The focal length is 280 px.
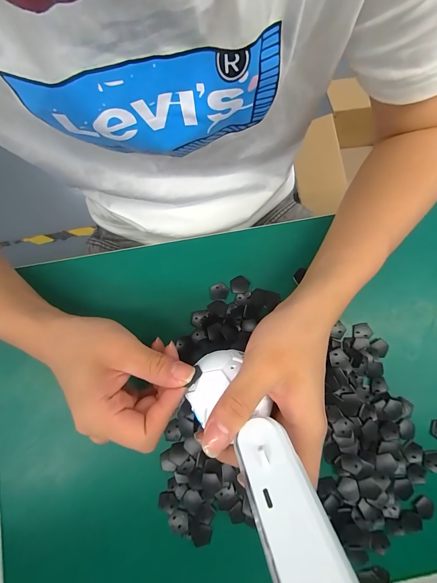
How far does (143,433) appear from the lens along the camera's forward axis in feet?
0.56

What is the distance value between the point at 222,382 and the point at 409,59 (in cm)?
26.4

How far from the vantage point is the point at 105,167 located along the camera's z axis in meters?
0.29

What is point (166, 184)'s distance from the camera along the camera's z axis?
0.35 meters

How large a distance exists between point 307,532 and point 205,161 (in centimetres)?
33.7

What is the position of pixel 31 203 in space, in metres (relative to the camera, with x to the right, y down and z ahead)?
(-0.698, -0.327, 1.045)

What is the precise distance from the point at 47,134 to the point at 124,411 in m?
0.24

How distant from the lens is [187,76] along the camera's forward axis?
207 mm

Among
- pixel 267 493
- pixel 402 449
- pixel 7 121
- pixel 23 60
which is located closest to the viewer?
pixel 267 493

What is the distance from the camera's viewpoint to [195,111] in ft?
0.75

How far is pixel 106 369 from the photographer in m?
0.19

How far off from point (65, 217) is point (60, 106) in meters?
1.03

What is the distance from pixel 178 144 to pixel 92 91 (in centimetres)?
8.0

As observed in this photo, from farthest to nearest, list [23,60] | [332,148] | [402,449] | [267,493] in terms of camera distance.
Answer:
[332,148]
[402,449]
[23,60]
[267,493]

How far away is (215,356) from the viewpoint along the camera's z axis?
7.86 inches

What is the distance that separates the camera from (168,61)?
0.642ft

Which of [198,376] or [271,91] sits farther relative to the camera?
[271,91]

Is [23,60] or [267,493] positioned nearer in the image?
[267,493]

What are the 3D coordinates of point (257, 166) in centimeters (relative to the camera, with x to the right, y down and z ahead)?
(5.6, -17.6, 39.5)

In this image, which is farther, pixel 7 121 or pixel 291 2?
pixel 7 121

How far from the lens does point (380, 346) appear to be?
0.921 ft

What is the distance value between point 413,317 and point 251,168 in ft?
0.89

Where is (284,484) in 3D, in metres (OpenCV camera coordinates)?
(0.032, 0.094, 0.137)
